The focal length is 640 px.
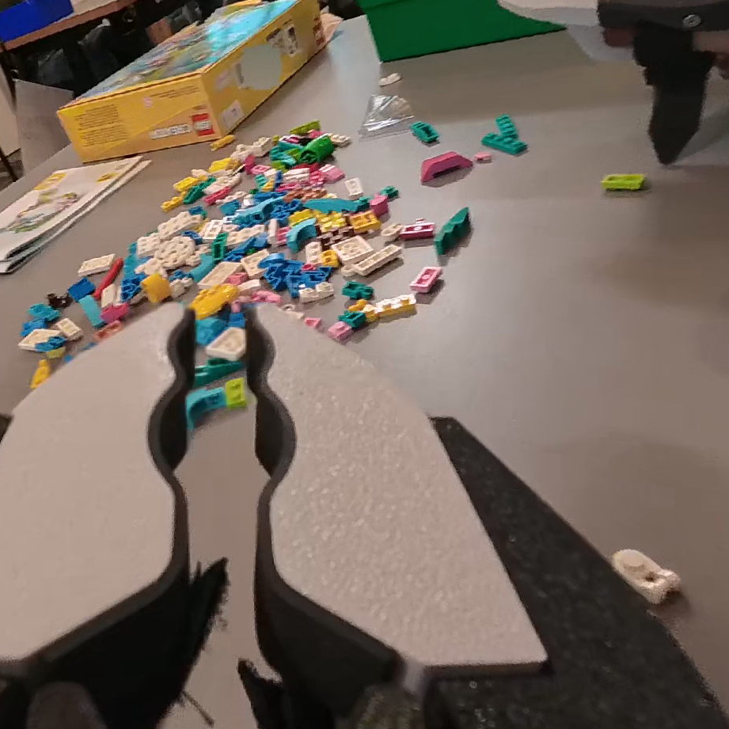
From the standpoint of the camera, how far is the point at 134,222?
467mm

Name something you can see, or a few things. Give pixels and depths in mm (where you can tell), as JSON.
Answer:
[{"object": "yellow lego box", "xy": [192, 90], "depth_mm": 549}, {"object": "grey table", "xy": [612, 377], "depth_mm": 240}, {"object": "instruction booklet", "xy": [36, 214]}]

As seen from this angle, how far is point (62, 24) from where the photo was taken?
2.179 metres

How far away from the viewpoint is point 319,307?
31.4 cm

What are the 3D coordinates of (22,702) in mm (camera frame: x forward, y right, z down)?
(56, -33, 33)

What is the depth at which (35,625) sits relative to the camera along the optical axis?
0.060 meters

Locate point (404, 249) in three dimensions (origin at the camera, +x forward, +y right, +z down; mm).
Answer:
(340, 16, -60)

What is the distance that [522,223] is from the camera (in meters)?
0.333

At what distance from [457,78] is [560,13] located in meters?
0.230

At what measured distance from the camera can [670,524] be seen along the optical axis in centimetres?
19.4

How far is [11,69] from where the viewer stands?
105.11 inches

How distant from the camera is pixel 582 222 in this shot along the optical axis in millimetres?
323

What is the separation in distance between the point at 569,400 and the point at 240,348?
13.5 centimetres
